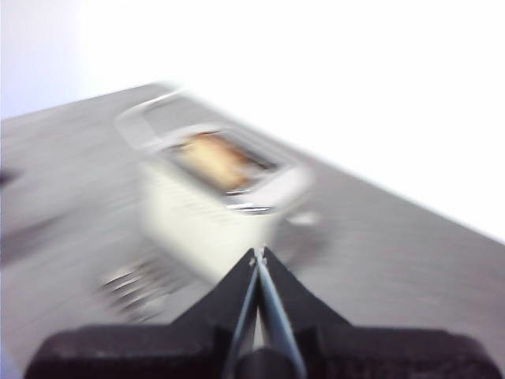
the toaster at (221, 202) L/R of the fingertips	left
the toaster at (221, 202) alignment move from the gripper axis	2.0 in left and 4.8 in down
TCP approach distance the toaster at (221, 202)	13.4 in
